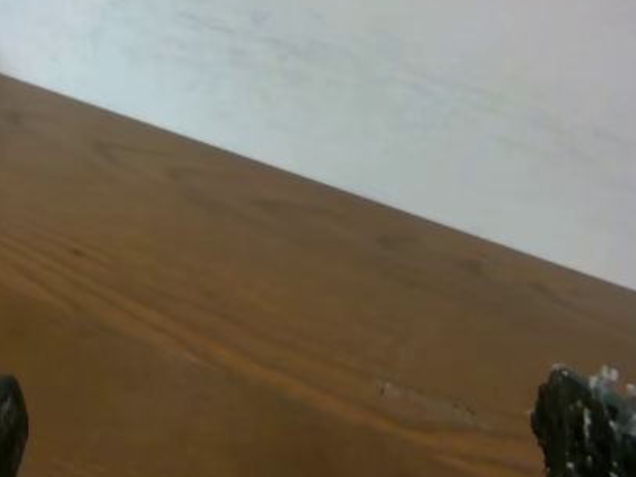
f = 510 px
### Distance of pixel <249, 358> from camera < 50 cm?
Yes.

### How far do you reckon pixel <359, 120> is from pixel <498, 93> (centimetres)?
~15.5 cm.

### is pixel <573, 262> more distant from the lens than pixel <613, 370>
Yes.

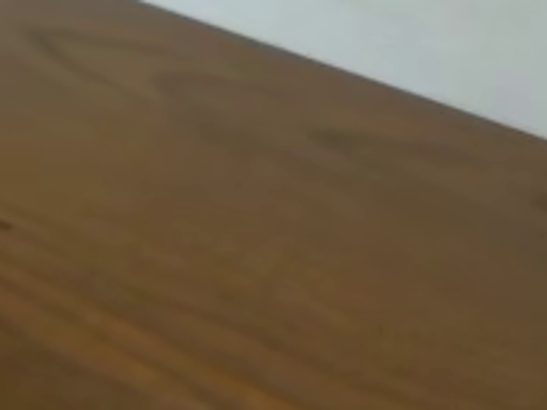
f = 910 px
### Distance of pixel <302, 260> from camera < 20 cm?
No.

### How far do you reckon pixel <428, 18> is from pixel <344, 9> (centimetres)?
~6.1 cm.

### is pixel <37, 104> more distant from the lens than pixel <344, 9>
No.

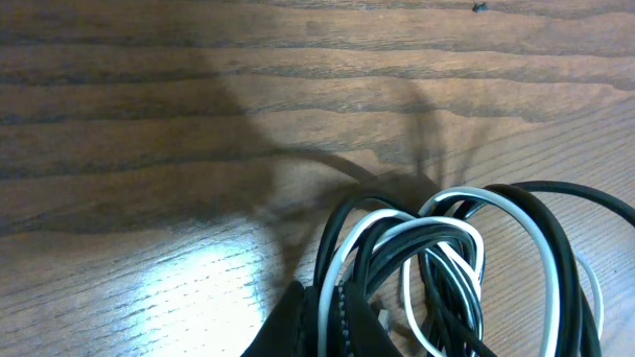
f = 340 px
### Distance of pixel <523, 80> from camera < 11 cm?
No.

### How far do you reckon pixel <157, 84> is from pixel <74, 163> (centimetres)?
~3.2 cm.

### is pixel <71, 46> more distant from the lens than pixel <525, 239>
No.

